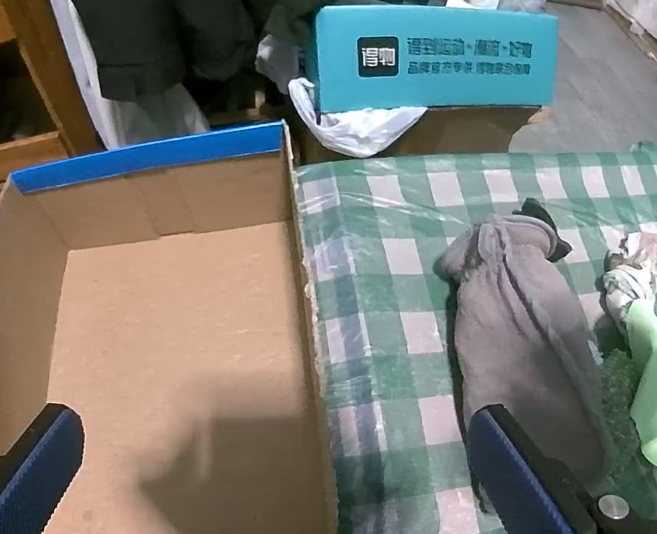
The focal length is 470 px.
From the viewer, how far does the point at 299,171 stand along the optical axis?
16.92 inches

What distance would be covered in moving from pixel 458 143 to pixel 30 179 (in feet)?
1.885

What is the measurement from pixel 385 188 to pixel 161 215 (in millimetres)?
200

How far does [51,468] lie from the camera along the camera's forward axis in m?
0.078

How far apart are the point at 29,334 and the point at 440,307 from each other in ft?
1.087

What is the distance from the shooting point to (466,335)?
0.319m

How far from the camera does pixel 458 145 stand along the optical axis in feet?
2.212

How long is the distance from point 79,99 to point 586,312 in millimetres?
830

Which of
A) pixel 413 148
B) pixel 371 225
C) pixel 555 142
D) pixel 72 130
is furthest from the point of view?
pixel 555 142

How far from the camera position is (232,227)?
0.383 metres

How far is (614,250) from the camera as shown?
0.410 meters

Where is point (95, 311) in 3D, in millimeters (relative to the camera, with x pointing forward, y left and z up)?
(362, 198, -38)

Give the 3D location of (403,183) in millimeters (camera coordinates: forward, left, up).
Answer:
(428, -71, 77)

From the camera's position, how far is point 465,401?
0.305 metres

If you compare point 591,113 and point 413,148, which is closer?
point 413,148

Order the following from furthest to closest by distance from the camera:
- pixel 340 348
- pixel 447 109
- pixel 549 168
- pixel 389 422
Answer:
pixel 447 109
pixel 549 168
pixel 340 348
pixel 389 422

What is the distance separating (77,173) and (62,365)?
16.0 cm

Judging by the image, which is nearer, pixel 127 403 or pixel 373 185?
pixel 127 403

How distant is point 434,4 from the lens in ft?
1.710

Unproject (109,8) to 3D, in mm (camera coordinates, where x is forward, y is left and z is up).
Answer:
(464, 259, 321)

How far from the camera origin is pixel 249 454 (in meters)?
0.305

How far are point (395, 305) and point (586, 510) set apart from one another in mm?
296
